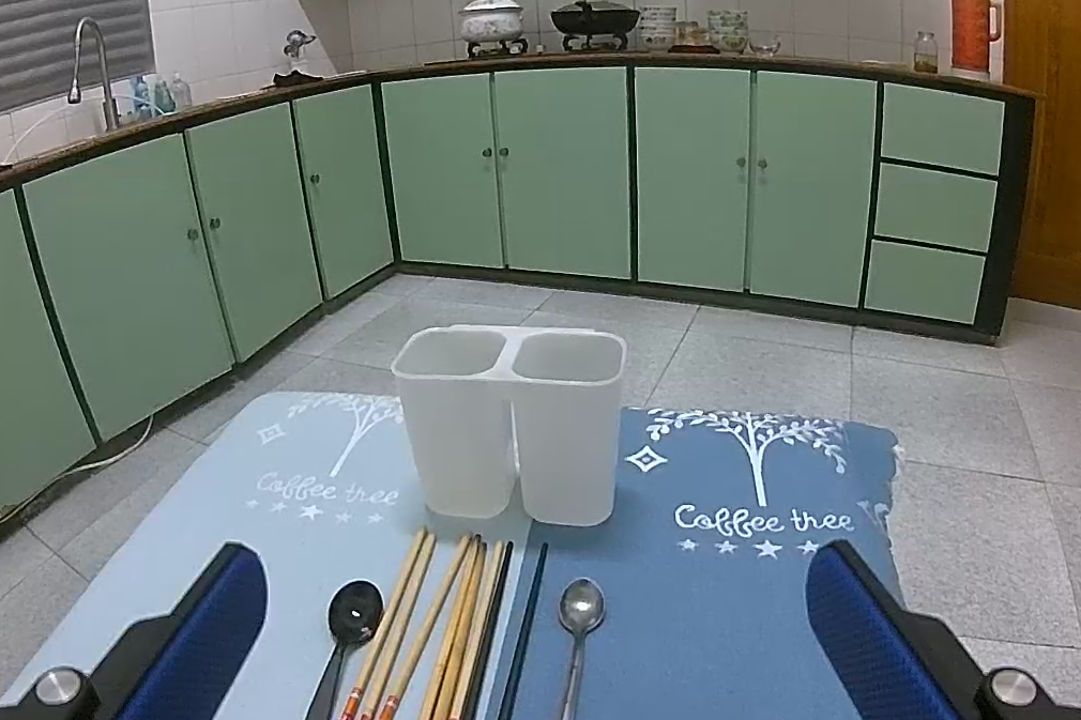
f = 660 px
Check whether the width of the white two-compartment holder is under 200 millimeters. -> yes
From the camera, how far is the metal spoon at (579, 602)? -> roughly 388 millimeters
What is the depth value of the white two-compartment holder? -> roughly 422 millimeters
